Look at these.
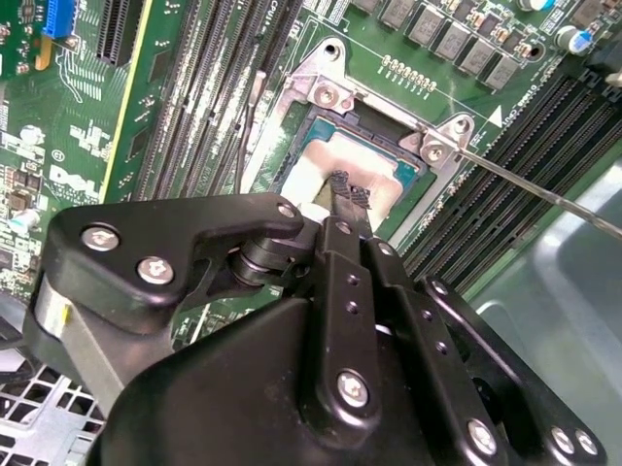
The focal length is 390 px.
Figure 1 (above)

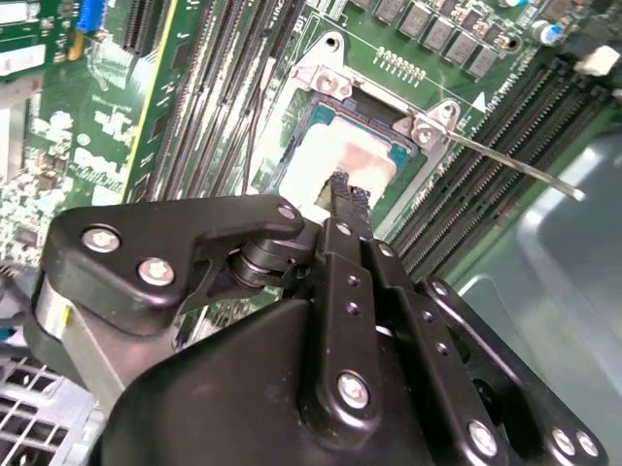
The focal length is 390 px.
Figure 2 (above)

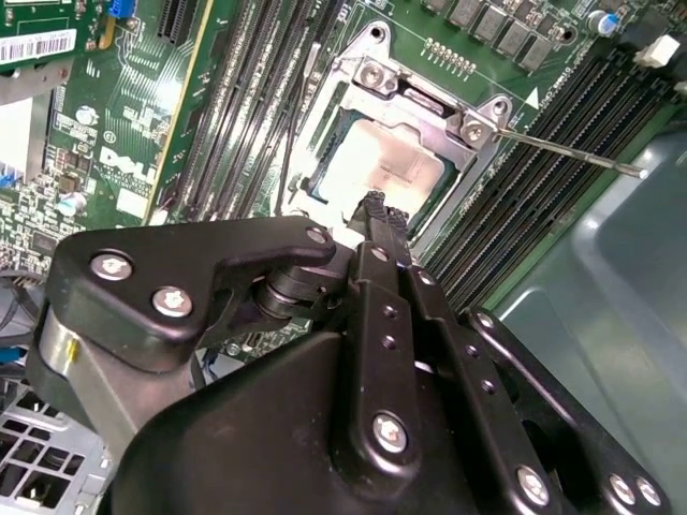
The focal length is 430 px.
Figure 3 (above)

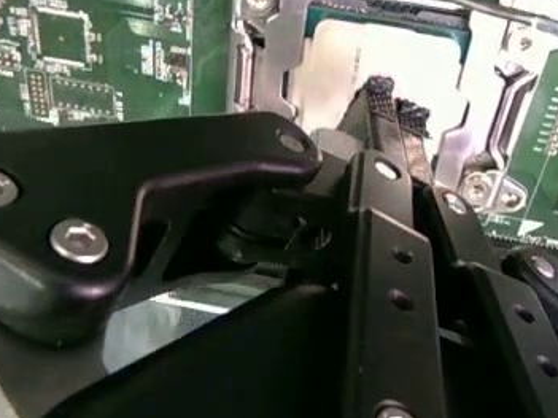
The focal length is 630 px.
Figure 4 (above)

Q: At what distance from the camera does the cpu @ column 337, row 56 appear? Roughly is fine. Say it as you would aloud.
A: Six inches
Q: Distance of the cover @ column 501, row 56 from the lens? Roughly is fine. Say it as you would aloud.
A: Six inches
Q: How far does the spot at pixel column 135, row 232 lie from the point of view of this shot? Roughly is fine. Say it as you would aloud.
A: Three inches
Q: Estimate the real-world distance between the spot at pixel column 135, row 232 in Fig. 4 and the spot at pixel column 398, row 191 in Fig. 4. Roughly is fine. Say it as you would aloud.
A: Two inches
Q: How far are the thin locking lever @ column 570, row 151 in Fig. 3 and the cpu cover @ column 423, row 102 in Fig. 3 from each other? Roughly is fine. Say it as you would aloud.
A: Two inches
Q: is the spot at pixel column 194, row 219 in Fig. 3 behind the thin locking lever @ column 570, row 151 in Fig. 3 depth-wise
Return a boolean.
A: True
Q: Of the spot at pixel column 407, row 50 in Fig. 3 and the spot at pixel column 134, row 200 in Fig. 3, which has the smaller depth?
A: The spot at pixel column 407, row 50 in Fig. 3
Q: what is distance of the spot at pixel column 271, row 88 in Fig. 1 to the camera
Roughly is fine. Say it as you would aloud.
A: Five inches
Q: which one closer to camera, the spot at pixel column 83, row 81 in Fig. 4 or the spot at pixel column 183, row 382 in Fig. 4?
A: The spot at pixel column 183, row 382 in Fig. 4
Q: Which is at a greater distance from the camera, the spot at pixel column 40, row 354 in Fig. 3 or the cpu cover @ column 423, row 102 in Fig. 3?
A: The cpu cover @ column 423, row 102 in Fig. 3
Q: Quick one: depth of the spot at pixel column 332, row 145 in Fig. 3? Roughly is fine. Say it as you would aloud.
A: Seven inches
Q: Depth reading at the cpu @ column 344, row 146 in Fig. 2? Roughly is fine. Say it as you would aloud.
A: Six inches
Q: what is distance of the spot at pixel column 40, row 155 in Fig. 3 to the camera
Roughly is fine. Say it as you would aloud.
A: Seven inches
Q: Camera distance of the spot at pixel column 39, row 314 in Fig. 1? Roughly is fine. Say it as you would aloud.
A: Three inches
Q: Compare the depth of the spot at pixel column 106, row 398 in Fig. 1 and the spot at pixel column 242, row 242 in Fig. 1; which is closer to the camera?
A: The spot at pixel column 106, row 398 in Fig. 1
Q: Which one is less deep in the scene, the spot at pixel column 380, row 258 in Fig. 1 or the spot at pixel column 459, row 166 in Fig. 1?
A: The spot at pixel column 380, row 258 in Fig. 1
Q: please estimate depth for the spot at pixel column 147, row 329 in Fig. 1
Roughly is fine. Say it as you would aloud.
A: Three inches
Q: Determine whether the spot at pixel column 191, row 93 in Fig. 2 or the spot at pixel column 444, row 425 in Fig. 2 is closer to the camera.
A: The spot at pixel column 444, row 425 in Fig. 2
